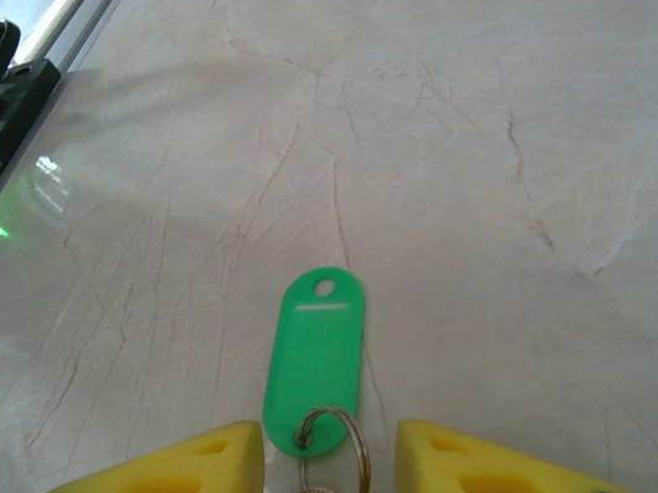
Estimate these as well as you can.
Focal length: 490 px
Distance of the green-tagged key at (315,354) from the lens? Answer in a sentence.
The camera is separated from the green-tagged key at (315,354) by 114mm.
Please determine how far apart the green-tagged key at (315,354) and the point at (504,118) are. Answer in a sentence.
Measured in 3D, the distance from the green-tagged key at (315,354) to the point at (504,118) is 89mm.
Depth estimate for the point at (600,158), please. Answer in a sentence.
The photo places the point at (600,158) at a depth of 127mm.
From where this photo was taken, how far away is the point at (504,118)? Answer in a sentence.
The z-distance from the camera to the point at (504,118) is 145mm.
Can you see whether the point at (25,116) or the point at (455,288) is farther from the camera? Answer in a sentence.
Comparing the point at (455,288) and the point at (25,116), the more distant object is the point at (25,116).
